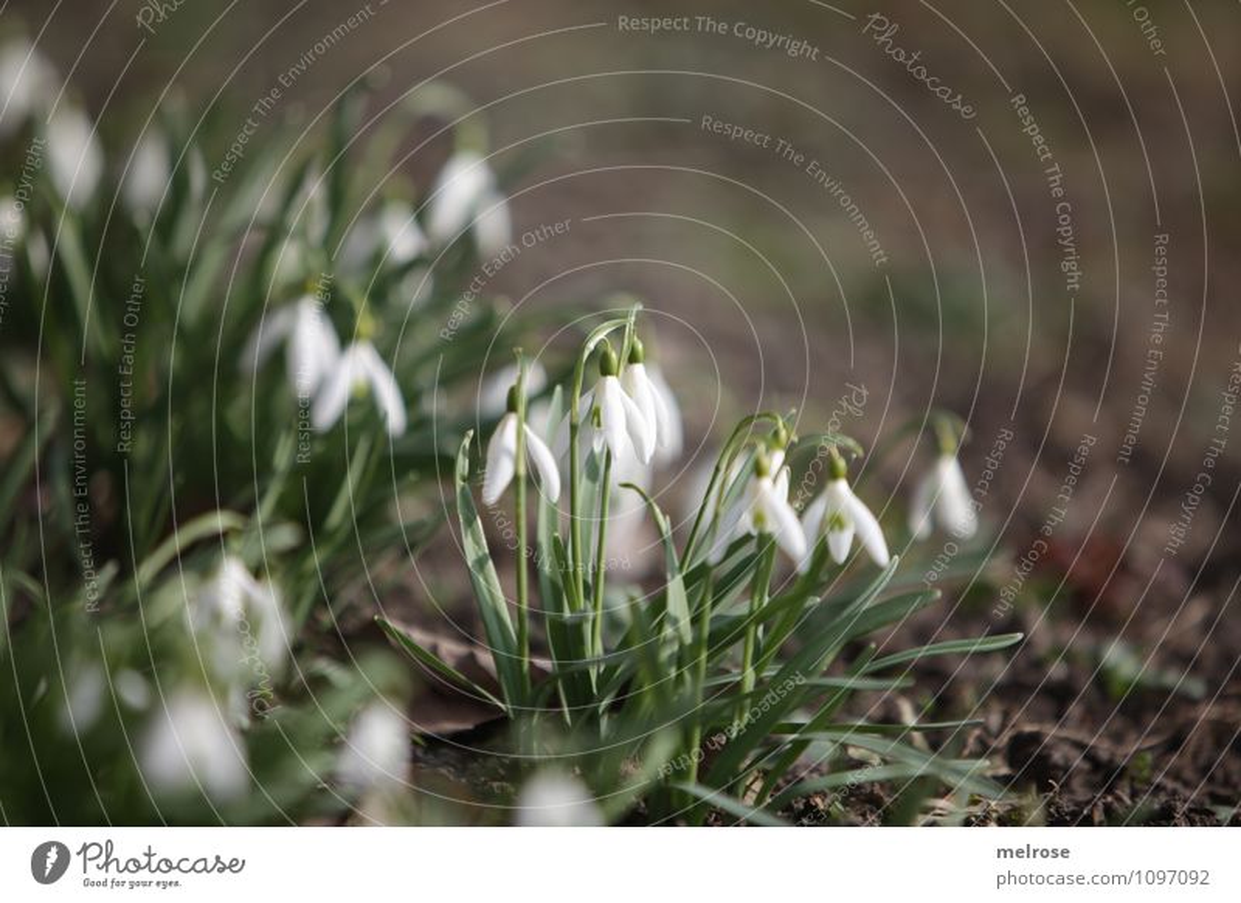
Prompt: Give the depth of the green flower stem at (523, 537) relative to the camera. Measure in cm. A rough figure will do.
Response: 48

Prompt: How broad is the clump of plants at (706, 619)? Measure in cm. A rough figure will do.
Response: 18

Prompt: Could you tell me how long the snowdrop flower at (650, 401) is in the real world? Measure in cm. A rough figure will do.
Response: 3

Prompt: What is the maximum extent of the green leaf at (487, 584)? Measure in cm. A rough figure will do.
Response: 8

